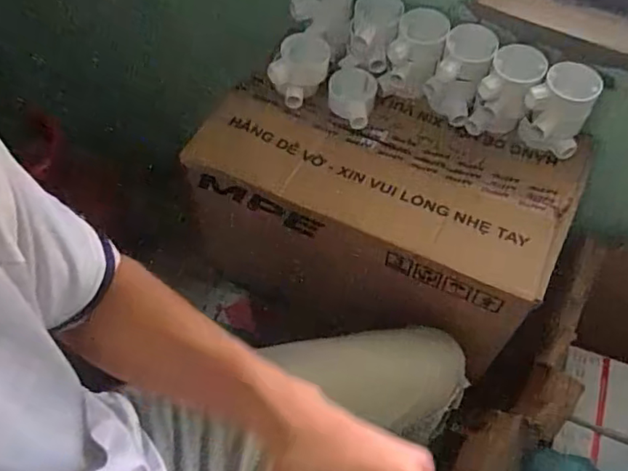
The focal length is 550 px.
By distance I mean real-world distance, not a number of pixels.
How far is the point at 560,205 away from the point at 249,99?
16.89 inches

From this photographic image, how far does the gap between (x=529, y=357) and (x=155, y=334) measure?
1.776ft

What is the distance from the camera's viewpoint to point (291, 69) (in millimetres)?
759

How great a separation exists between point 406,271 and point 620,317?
42.1cm

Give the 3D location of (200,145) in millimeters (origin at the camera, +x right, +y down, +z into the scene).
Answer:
(-144, -114, 715)

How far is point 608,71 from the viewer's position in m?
0.695

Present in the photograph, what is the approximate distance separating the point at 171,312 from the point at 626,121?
2.107 feet

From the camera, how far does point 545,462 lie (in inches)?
28.58

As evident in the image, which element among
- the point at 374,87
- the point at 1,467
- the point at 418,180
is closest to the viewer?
the point at 1,467

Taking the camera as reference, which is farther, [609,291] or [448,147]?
[609,291]

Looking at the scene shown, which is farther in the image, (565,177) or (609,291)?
(609,291)

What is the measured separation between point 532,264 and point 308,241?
0.277m

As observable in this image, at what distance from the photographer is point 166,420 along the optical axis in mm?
554

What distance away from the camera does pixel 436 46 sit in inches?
28.50

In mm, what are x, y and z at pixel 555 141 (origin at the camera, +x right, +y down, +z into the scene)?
(314, -122, 717)

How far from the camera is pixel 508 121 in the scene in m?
0.724

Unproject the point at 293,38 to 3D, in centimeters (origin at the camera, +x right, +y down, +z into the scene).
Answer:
(-2.7, -26.1, 75.1)

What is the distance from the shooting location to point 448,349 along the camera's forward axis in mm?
656

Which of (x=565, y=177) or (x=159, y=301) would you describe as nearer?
(x=159, y=301)

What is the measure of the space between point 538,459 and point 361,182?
446mm

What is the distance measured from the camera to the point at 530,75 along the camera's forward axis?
0.683 m

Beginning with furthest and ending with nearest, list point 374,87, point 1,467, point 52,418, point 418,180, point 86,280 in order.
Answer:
point 374,87 > point 418,180 > point 86,280 > point 52,418 > point 1,467

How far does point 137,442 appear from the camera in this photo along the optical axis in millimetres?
527
